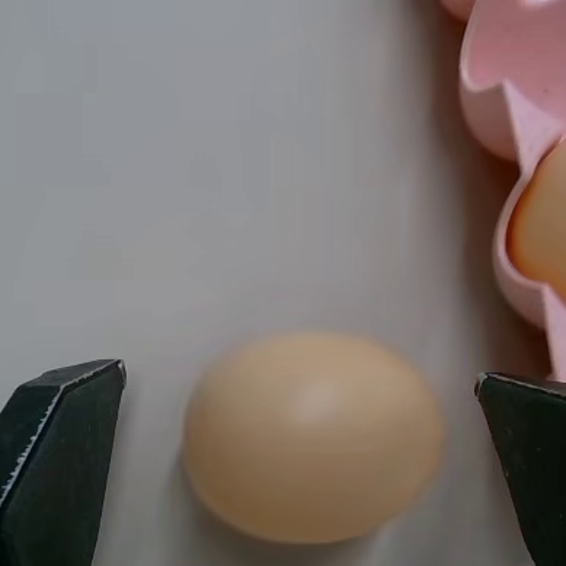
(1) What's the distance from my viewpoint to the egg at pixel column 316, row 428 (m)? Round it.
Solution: Maybe 0.09 metres.
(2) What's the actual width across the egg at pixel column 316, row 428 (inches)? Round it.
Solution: Approximately 2 inches.
